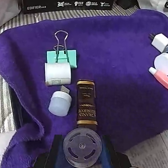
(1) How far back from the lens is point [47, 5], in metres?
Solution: 0.324 metres.
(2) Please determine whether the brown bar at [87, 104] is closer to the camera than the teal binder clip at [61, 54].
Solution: Yes.
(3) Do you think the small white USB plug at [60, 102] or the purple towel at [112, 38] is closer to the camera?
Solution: The small white USB plug.
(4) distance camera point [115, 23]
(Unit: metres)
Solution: 0.293 metres.
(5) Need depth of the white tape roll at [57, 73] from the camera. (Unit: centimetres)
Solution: 20.0 centimetres.
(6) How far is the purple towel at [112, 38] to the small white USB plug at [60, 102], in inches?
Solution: 6.8 inches.
